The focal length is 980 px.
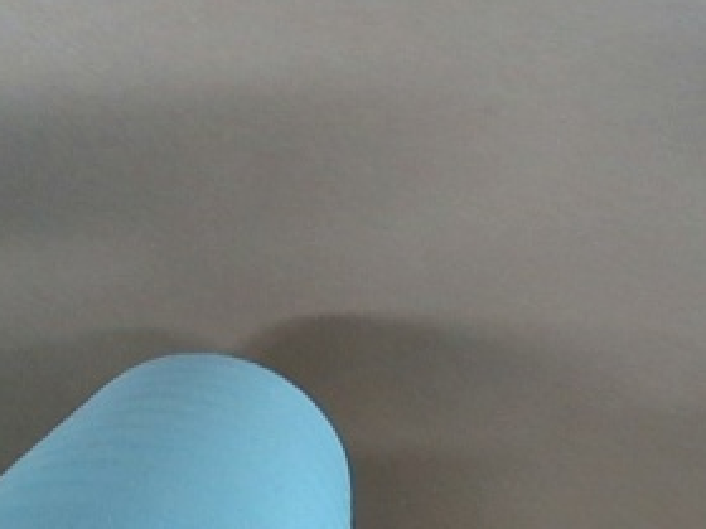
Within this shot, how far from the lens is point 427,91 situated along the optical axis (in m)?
0.211

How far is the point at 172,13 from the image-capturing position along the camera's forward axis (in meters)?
0.211

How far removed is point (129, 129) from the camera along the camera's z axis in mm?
219

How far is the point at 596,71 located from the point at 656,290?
0.051m

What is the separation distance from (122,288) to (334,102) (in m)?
0.066

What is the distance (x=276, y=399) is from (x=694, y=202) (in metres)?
0.102

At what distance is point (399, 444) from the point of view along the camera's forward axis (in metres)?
0.234

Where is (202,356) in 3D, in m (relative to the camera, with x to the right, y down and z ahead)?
(-0.028, 0.018, 0.188)

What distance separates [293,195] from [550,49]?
6.4 centimetres

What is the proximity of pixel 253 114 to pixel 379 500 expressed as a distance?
3.85 inches

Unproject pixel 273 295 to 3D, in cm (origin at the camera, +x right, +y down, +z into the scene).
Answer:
(-1.8, 0.7, 22.6)

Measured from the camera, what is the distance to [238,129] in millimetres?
216

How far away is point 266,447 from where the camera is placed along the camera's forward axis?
0.527 ft

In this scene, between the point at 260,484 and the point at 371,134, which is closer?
the point at 260,484

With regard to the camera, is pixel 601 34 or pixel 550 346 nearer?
pixel 601 34

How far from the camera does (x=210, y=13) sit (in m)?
0.210

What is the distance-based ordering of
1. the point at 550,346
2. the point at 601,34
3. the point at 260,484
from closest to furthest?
the point at 260,484 → the point at 601,34 → the point at 550,346

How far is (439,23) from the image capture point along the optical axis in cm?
20.7

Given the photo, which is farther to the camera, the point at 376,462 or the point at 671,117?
the point at 376,462

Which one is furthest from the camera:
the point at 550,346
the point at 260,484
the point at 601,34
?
the point at 550,346

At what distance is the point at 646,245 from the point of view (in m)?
0.215

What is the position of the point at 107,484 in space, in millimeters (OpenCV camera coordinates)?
(-33, 30, 133)
